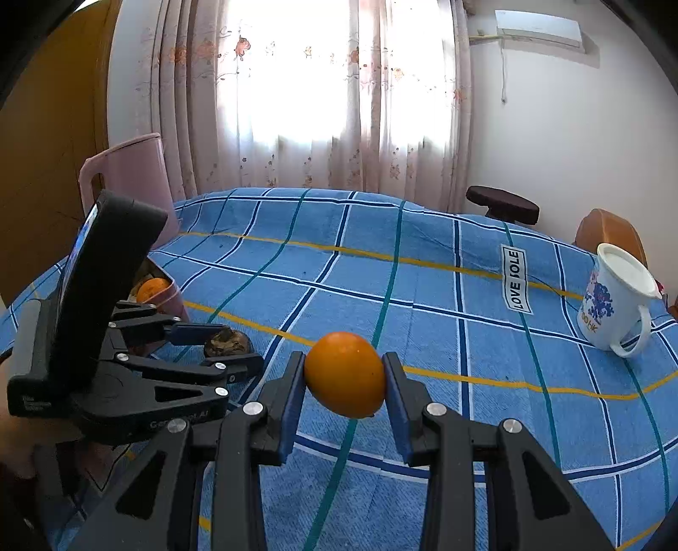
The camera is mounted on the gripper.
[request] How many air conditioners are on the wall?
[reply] There is one air conditioner on the wall.
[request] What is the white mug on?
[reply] The white mug is on a blue cloth with striped lines.
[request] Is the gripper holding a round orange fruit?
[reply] Yes, a round orange fruit is held between the gripper's jaws.
[request] Need the farther of the point at (x=256, y=197) and the spot at pixel (x=501, y=208) from the camera.
[reply] spot at pixel (x=501, y=208)
